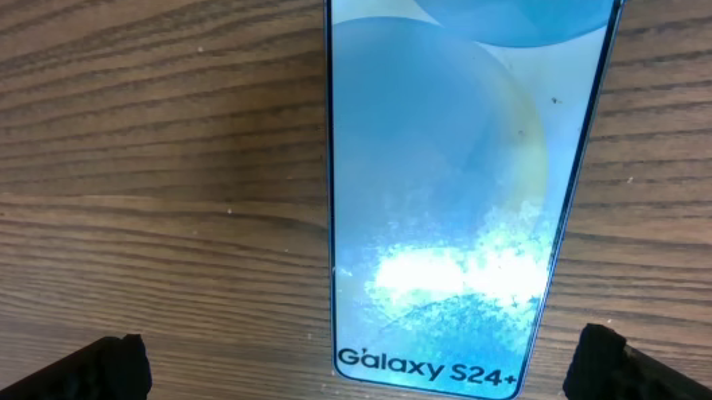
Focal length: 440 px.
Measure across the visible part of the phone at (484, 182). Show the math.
Physical size: about 7.4 cm
Edge pixels: (329, 182), (575, 182)
Size in pixels = 575 - 329 = 246 px
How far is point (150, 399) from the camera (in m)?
0.230
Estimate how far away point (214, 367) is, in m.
0.209
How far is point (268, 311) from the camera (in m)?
0.186
